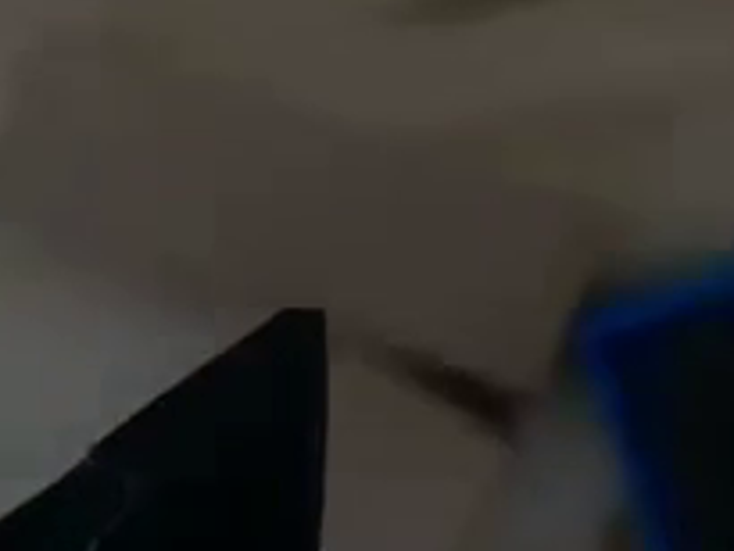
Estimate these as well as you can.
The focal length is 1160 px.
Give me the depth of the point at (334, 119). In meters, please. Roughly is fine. about 0.15 meters
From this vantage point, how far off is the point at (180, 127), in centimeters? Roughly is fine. about 15 centimeters
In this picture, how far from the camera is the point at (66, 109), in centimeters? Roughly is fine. about 15 centimeters
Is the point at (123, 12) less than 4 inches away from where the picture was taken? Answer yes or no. no
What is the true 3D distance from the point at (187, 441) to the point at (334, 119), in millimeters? about 75 millimeters
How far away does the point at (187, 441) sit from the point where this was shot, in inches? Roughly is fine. about 3 inches
